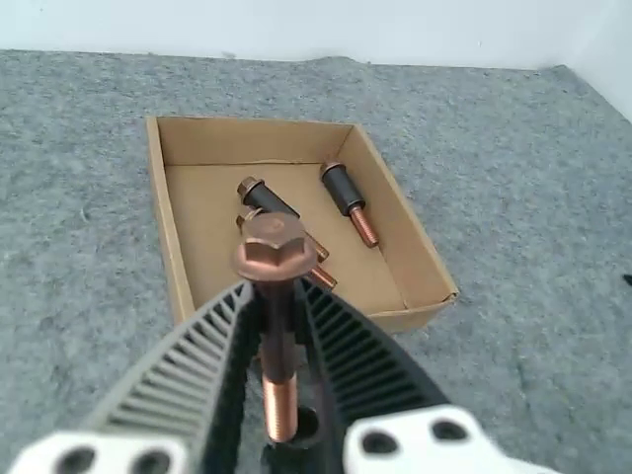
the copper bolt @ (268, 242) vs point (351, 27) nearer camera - the copper bolt @ (268, 242)
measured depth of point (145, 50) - 48 cm
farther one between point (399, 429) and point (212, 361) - point (212, 361)
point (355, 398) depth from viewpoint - 9 cm
